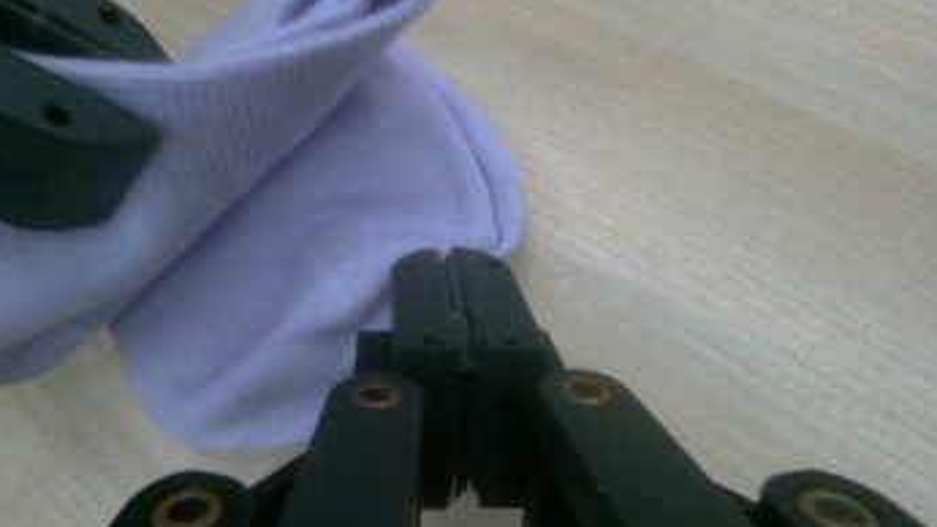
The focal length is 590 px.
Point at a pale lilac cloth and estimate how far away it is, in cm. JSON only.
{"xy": [332, 167], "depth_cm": 11.3}
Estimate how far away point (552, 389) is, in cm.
6.5
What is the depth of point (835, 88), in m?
0.111
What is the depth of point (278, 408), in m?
0.104
